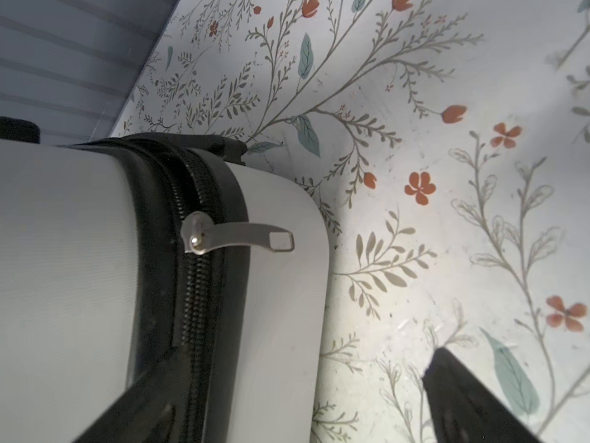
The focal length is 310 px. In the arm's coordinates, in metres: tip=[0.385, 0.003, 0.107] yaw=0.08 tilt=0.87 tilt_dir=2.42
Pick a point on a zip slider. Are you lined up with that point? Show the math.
Zip slider: at (204, 237)
Going straight down, the gripper lands at: (415, 305)
Error right in the picture ≈ -0.036 m
Error up in the picture ≈ 0.037 m
Picture right, in the arm's axes = (cos(yaw), sin(yaw)) = (cos(0.08), sin(0.08)) = (0.997, 0.080)
Picture up, in the arm's axes = (-sin(yaw), cos(yaw)) = (-0.080, 0.997)
Move = error right × picture right + error up × picture up = -0.036 × (0.997, 0.080) + 0.037 × (-0.080, 0.997) = (-0.039, 0.034) m
Target = tip + move = (0.385, 0.003) + (-0.039, 0.034) = (0.346, 0.037) m
Length of the move = √((-0.039)² + 0.034²) = 0.052 m
Lined up (within 0.02 m)? 0.052 ≥ 0.02, so no
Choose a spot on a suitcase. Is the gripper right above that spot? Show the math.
Suitcase: at (105, 320)
Going straight down, the gripper lands at: (415, 305)
Error right in the picture ≈ -0.056 m
Error up in the picture ≈ 0.012 m, ignoring height (the point only appears below the landing spot because of the viewpoint)
Picture right, in the arm's axes = (cos(yaw), sin(yaw)) = (cos(0.08), sin(0.08)) = (0.997, 0.080)
Picture up, in the arm's axes = (-sin(yaw), cos(yaw)) = (-0.080, 0.997)
Move = error right × picture right + error up × picture up = -0.056 × (0.997, 0.080) + 0.012 × (-0.080, 0.997) = (-0.057, 0.007) m
Target = tip + move = (0.385, 0.003) + (-0.057, 0.007) = (0.328, 0.010) m
Length of the move = √((-0.057)² + 0.007²) = 0.057 m
Lined up (within 0.02 m)? 0.057 ≥ 0.02, so no
